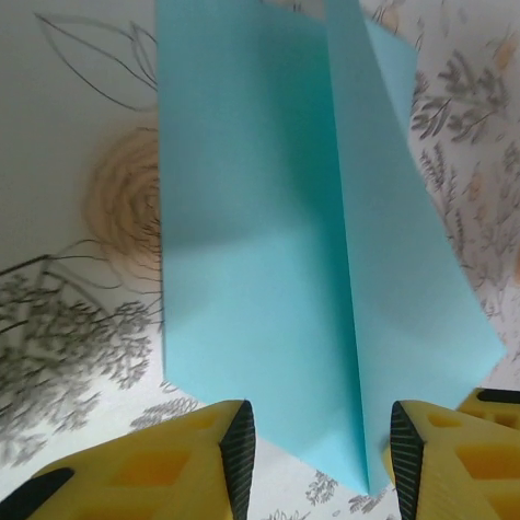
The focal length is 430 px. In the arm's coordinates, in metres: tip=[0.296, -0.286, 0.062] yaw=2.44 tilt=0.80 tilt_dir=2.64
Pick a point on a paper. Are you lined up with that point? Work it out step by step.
Paper: pixel (268, 305)
Spot straight below the gripper: (210, 349)
Gap right in the image ≈ 0.022 m
Gap up in the image ≈ 0.007 m
Image right, in the arm's axes = (cos(yaw), sin(yaw)) = (cos(2.44), sin(2.44)) = (-0.764, 0.645)
Image up, in the arm's axes = (-sin(yaw), cos(yaw)) = (-0.645, -0.764)
Move = gap right × image right + gap up × image up = 0.022 × (-0.764, 0.645) + 0.007 × (-0.645, -0.764) = (-0.021, 0.009) m
Target = tip + move = (0.296, -0.286) + (-0.021, 0.009) = (0.275, -0.277) m
Distance to move = √((-0.021)² + 0.009²) = 0.023 m
Lined up (within 0.02 m)? 0.023 ≥ 0.02, so no
